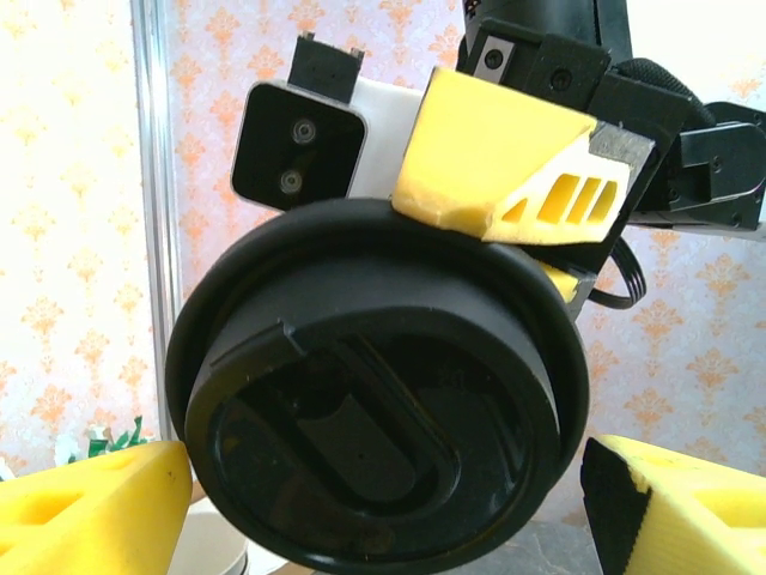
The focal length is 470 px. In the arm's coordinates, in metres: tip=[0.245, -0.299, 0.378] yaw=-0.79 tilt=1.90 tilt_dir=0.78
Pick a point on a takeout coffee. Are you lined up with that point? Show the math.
Takeout coffee: pixel (371, 413)
Where the gripper would land if it went straight down: (382, 534)
Offset right in the picture ≈ -0.002 m
Offset up in the picture ≈ -0.013 m (measured parallel to the ground, though from here the point appears above the landing spot)
Picture right, in the arm's axes = (cos(yaw), sin(yaw)) = (cos(-0.79), sin(-0.79)) = (0.704, -0.710)
Picture up, in the arm's axes = (-sin(yaw), cos(yaw)) = (0.710, 0.704)
Move = offset right × picture right + offset up × picture up = -0.002 × (0.704, -0.710) + (-0.013) × (0.710, 0.704) = (-0.011, -0.008) m
Goal = tip + move = (0.245, -0.299) + (-0.011, -0.008) = (0.234, -0.307) m
Length of the move = √((-0.011)² + (-0.008)²) = 0.014 m
Lined up (within 0.02 m)? 0.014 < 0.02, so yes
